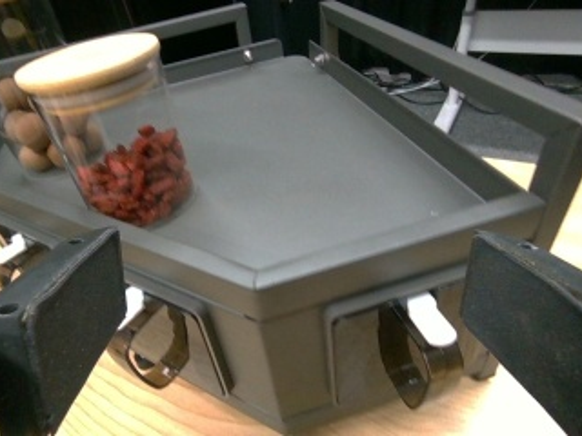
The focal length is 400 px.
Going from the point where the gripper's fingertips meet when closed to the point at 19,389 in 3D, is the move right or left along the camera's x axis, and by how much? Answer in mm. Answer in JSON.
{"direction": "left", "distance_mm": 42}

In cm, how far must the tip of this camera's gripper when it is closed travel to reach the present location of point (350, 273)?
5.2

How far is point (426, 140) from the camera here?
237 millimetres

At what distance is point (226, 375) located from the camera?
0.207m

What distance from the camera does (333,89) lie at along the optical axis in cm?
32.5

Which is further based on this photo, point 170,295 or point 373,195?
point 373,195

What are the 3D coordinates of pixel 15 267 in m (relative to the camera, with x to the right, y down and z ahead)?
(-0.171, 0.031, 0.230)

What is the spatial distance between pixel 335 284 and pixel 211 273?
1.92 inches

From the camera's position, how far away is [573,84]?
69.50 inches

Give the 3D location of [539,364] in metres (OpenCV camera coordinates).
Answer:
(0.045, 0.027, 0.075)

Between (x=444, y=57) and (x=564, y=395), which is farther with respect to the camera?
(x=444, y=57)

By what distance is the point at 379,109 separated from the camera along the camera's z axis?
0.919ft

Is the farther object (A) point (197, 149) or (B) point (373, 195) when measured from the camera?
(A) point (197, 149)

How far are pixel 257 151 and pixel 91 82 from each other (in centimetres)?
12.1

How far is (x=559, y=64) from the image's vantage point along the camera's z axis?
5.930 ft

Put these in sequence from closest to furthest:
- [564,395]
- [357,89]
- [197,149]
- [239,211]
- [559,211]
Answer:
[564,395] → [559,211] → [239,211] → [197,149] → [357,89]

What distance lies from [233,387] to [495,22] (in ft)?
5.662

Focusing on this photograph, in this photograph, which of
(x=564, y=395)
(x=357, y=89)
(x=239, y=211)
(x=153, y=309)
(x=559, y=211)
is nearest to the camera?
(x=564, y=395)

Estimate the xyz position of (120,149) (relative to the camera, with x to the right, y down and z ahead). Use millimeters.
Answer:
(-82, -33, 183)

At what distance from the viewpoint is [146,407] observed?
10.51 inches

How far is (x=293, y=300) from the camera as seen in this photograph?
156 mm

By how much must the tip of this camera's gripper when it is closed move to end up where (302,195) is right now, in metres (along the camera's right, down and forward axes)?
(0.007, -0.019, 0.108)

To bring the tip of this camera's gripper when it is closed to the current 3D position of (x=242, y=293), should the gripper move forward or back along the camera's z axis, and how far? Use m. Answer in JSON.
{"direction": "forward", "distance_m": 0.038}

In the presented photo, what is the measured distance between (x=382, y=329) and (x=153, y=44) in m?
0.166

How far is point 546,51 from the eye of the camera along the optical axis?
4.979 ft

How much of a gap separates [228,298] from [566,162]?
138 millimetres

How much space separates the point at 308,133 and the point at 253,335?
0.154 metres
